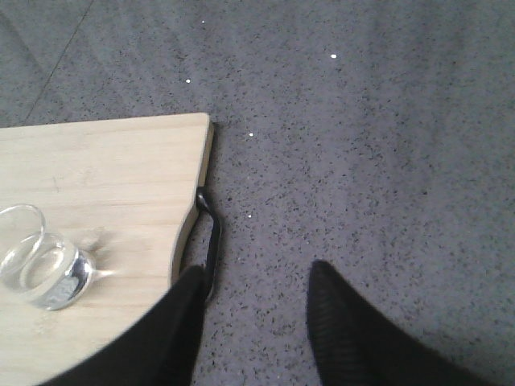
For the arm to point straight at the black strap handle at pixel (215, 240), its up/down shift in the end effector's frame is 6.7 cm down.
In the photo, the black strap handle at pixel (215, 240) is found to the left of the gripper.
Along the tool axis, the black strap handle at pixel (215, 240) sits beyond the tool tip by 15.5 cm.
